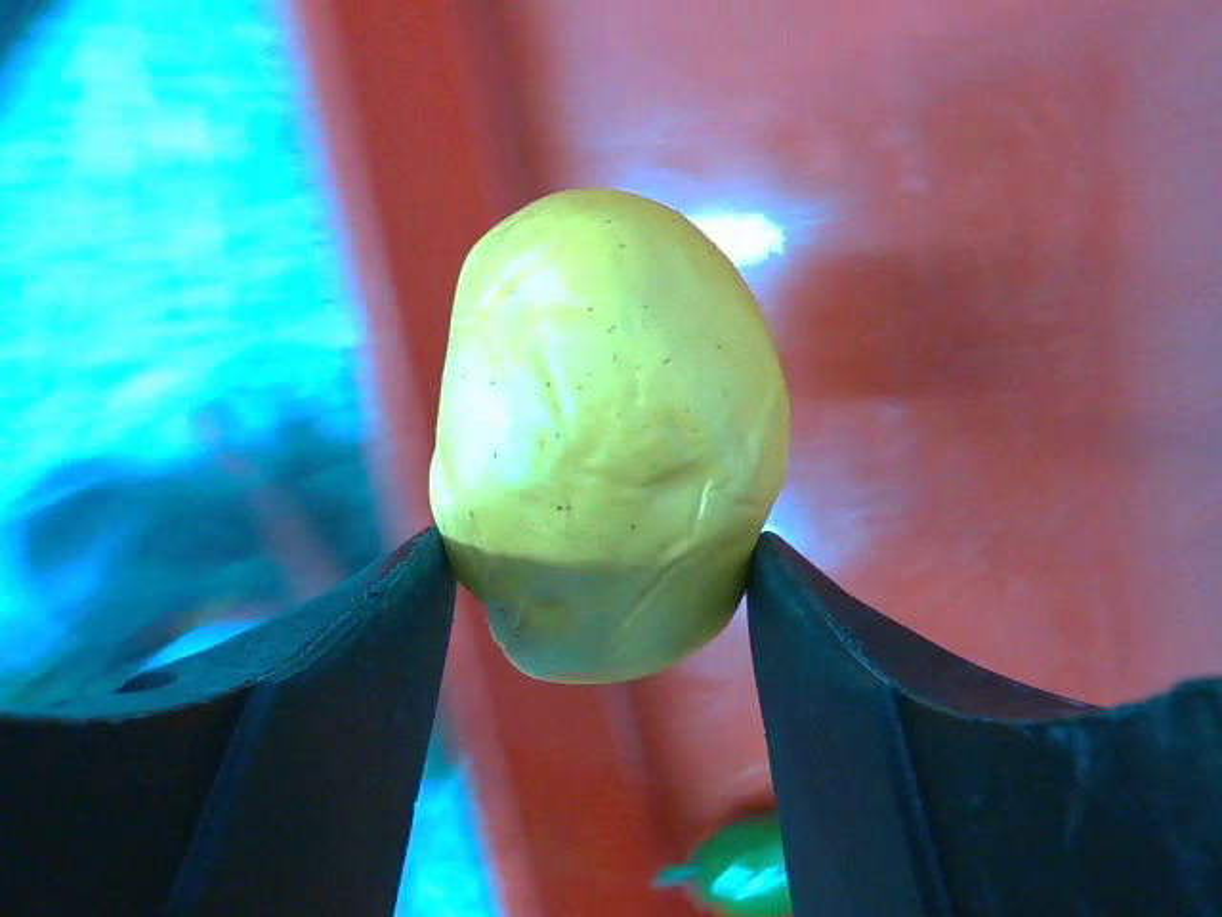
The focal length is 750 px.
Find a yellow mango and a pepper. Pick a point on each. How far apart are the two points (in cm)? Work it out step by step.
Yellow mango: at (613, 453), depth ≈ 10.9 cm
Pepper: at (732, 877), depth ≈ 25.4 cm
Gap across the image ≈ 14.9 cm
Depth gap = 25.4 - 10.9 = 14.5 cm
Total distance = √(gap across the image² + depth gap²) = √(14.9² + 14.5²) = 20.8 cm
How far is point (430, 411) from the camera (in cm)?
22.8
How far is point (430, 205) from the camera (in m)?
0.234
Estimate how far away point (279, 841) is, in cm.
7.1
